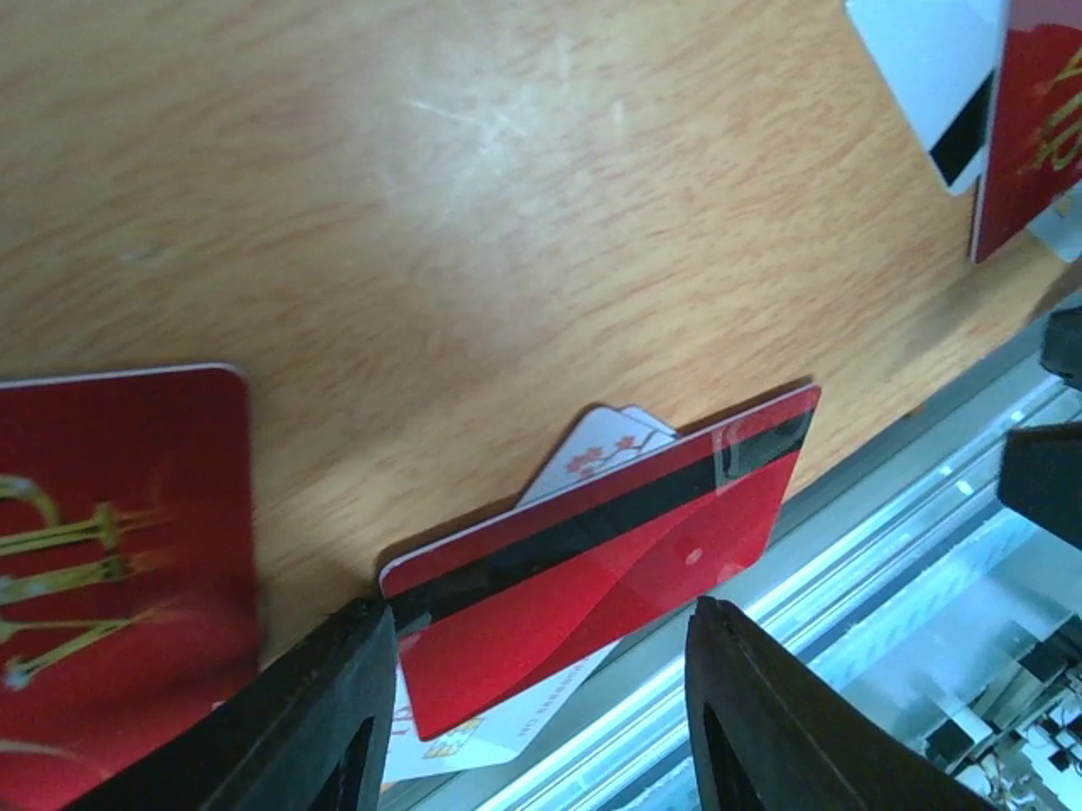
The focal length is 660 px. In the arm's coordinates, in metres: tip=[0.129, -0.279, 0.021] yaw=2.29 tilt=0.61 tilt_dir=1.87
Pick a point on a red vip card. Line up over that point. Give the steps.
Red vip card: at (513, 598)
Spot straight below the gripper: (499, 575)
Offset right in the image ≈ 0.002 m
Offset up in the image ≈ -0.008 m
Image right, in the arm's axes = (cos(yaw), sin(yaw)) = (cos(2.29), sin(2.29)) = (-0.659, 0.752)
Image up, in the arm's axes = (-sin(yaw), cos(yaw)) = (-0.752, -0.659)
Move = offset right × image right + offset up × image up = 0.002 × (-0.659, 0.752) + (-0.008) × (-0.752, -0.659) = (0.005, 0.007) m
Target = tip + move = (0.129, -0.279) + (0.005, 0.007) = (0.134, -0.272) m
Length of the move = √(0.005² + 0.007²) = 0.009 m
Lined up to begin with (within 0.02 m)? 0.009 < 0.02, so yes
